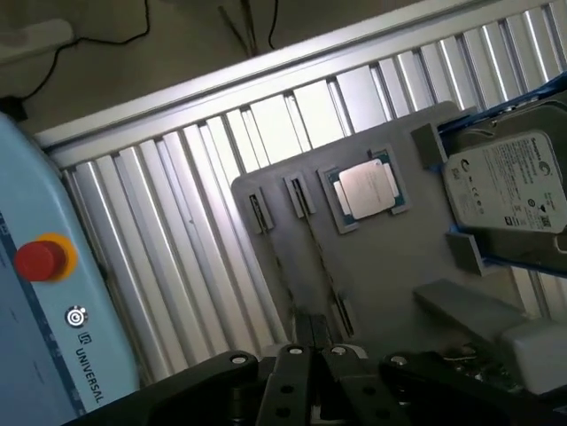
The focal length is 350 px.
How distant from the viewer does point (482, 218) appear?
0.260 metres

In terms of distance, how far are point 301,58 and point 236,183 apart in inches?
4.87

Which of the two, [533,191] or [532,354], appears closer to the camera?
[532,354]

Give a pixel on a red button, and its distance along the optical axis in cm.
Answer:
(40, 257), 24.6 cm

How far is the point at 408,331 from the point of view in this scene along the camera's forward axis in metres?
0.304

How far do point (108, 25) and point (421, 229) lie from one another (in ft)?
4.234

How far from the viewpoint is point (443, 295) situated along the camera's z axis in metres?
0.268

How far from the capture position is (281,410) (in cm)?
7.5

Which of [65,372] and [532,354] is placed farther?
[65,372]

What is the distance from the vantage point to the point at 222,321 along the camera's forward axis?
0.315 metres

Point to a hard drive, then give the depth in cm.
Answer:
[514,194], 21.8 cm

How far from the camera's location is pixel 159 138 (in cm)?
30.9

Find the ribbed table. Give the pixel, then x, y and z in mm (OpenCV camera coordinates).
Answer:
(203, 177), at (-70, -35, 309)

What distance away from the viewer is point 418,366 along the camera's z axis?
0.097 m

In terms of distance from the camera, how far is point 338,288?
0.994 ft

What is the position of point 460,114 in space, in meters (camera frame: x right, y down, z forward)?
(0.135, -0.078, 0.263)

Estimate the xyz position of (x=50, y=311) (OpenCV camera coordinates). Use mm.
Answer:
(-180, 73, 267)

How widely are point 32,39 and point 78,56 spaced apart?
14.9cm

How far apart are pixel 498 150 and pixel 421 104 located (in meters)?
0.108

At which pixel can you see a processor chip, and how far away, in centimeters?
(368, 187), 28.8 centimeters

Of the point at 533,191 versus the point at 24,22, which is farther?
the point at 24,22
